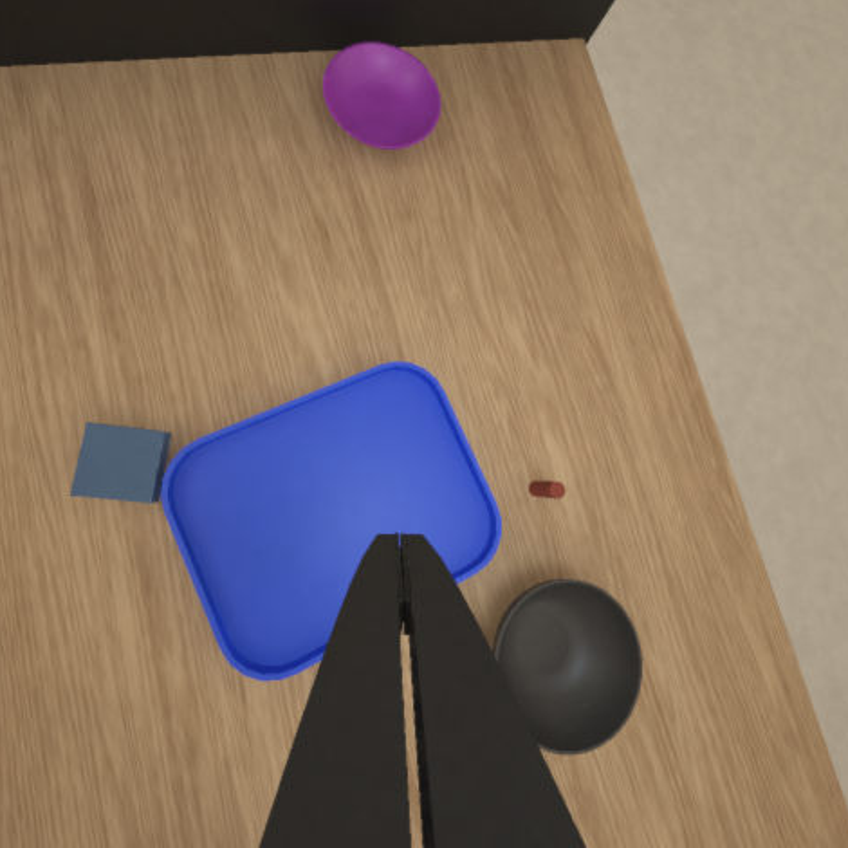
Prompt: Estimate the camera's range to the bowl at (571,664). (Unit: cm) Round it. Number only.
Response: 44

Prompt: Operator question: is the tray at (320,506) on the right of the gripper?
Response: no

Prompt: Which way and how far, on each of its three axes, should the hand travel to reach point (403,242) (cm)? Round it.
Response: 2 right / 12 up / 39 forward

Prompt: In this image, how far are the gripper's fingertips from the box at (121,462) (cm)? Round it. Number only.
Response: 33

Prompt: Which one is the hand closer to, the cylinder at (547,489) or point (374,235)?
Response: cylinder at (547,489)

